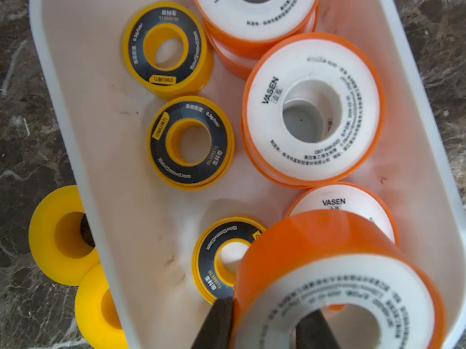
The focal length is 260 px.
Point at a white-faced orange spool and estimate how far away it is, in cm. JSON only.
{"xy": [323, 258], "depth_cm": 7.1}
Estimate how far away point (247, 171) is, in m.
0.179
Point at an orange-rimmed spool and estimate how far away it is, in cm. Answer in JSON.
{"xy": [295, 61], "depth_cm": 13.2}
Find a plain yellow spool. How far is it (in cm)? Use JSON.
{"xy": [65, 257], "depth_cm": 15.9}
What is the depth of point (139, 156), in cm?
16.6
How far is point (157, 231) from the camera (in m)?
0.159
